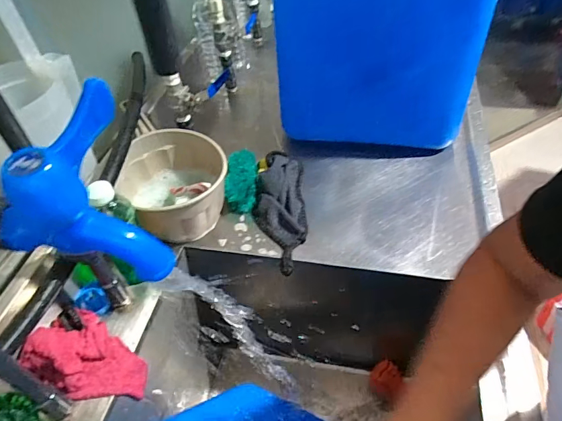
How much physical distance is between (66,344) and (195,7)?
0.633m

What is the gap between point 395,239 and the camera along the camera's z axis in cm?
63.4

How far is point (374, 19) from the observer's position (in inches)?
24.46

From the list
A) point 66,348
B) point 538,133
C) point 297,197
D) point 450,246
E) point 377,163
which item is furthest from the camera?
point 538,133

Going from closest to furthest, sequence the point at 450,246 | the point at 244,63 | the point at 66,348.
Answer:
the point at 66,348, the point at 450,246, the point at 244,63

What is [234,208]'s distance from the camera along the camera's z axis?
2.232 ft

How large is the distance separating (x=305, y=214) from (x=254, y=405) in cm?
29.0

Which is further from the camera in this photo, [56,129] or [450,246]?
[450,246]

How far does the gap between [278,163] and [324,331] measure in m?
0.320

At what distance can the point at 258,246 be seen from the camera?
0.637 metres

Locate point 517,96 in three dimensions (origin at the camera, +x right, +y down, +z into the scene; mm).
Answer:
(1414, -685, 2473)

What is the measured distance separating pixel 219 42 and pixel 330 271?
530mm

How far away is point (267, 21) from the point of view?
3.816 feet

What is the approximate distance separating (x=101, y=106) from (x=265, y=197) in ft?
1.574

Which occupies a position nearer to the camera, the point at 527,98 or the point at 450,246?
the point at 450,246

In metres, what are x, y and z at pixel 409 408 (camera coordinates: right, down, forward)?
(0.117, 0.181, 0.378)

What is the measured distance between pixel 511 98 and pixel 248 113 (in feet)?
7.009

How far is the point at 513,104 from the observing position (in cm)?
246.2

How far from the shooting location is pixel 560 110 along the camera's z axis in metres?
2.105

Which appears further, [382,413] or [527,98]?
[527,98]

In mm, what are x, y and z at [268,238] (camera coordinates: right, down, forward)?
(-18, 44, 643)

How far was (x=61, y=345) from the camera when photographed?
1.635 ft

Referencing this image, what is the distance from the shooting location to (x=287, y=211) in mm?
656
